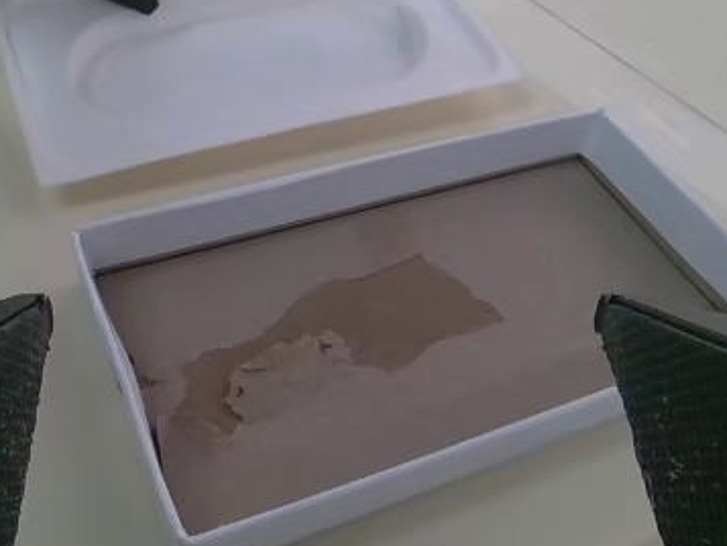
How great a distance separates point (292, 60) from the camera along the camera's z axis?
0.307m

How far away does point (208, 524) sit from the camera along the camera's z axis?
0.178 metres

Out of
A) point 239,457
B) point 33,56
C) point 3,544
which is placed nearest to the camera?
point 3,544

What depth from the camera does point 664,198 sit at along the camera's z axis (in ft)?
0.885

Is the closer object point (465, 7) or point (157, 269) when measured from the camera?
point (157, 269)

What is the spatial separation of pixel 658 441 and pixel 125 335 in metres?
0.150

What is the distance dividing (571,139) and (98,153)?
0.520 ft

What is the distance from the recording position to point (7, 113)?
261 mm

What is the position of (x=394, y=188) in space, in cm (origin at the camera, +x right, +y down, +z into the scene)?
(0.9, -2.7, 26.0)

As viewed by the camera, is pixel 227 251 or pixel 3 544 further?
pixel 227 251

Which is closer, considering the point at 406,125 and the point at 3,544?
the point at 3,544

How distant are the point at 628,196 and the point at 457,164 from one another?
58 millimetres

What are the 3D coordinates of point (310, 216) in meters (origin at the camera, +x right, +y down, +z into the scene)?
(-0.017, -0.017, 0.251)

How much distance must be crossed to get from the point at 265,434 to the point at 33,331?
110mm

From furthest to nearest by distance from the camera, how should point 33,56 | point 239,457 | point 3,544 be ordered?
point 33,56 > point 239,457 > point 3,544

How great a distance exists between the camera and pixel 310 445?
0.196 metres

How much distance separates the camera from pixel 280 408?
202mm

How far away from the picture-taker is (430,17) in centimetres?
34.1

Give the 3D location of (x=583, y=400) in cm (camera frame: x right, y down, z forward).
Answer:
(5.4, 3.1, 20.8)

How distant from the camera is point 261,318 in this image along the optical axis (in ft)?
0.723

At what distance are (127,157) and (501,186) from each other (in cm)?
12.4

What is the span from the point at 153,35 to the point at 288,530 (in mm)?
206

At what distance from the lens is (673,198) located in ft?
0.881
